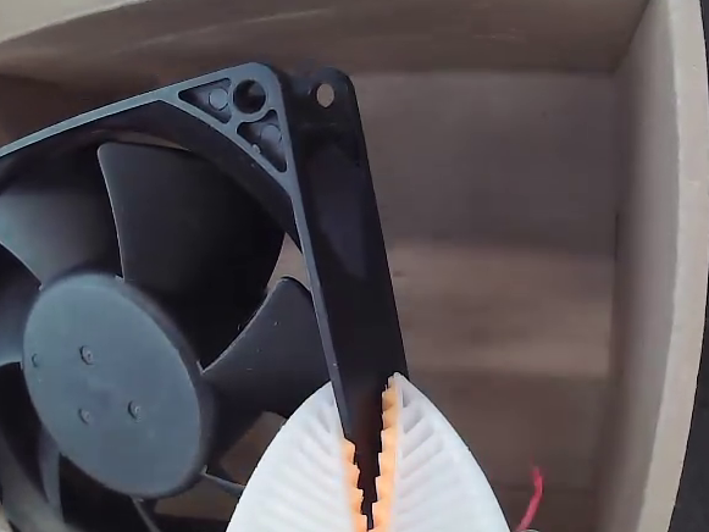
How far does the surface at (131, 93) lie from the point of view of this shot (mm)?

199 mm

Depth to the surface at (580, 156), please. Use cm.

17.5 cm

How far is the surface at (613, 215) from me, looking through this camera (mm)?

173 mm

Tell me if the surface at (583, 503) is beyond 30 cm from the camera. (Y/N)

N

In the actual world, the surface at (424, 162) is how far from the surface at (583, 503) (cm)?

11.2 cm

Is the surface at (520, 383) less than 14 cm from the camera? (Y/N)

N

